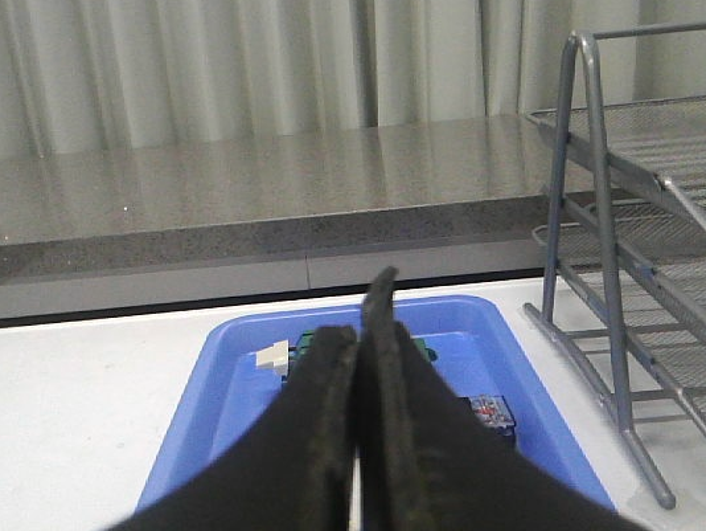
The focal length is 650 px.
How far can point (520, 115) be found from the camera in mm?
1200

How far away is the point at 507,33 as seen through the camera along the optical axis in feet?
3.826

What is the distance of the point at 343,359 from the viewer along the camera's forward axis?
106 mm

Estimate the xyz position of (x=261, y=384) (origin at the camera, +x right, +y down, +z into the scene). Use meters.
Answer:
(-0.078, 0.101, 0.563)

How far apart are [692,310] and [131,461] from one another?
0.388m

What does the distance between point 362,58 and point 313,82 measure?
0.106 m

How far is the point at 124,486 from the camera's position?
46.5 centimetres

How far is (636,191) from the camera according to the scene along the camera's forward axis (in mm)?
405

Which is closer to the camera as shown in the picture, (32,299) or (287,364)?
(287,364)

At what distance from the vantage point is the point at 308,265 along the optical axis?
2.398 ft

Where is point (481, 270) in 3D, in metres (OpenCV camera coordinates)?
(0.146, 0.006, 0.735)

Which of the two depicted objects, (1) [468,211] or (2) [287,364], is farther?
(1) [468,211]

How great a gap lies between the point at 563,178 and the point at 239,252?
0.359m

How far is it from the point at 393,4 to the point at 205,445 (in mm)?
933

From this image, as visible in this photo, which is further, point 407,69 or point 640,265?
point 407,69

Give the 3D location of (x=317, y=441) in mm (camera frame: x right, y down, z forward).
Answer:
(-4, 21, 81)

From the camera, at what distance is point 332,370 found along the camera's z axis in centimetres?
10.1

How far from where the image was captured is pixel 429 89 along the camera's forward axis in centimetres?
121.6

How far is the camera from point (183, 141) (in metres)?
1.271

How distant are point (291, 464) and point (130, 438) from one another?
1.586 feet

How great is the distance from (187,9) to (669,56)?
91.9cm

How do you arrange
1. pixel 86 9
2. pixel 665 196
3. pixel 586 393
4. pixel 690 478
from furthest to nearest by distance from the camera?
pixel 86 9, pixel 586 393, pixel 690 478, pixel 665 196

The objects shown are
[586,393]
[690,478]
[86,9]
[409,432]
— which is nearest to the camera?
[409,432]
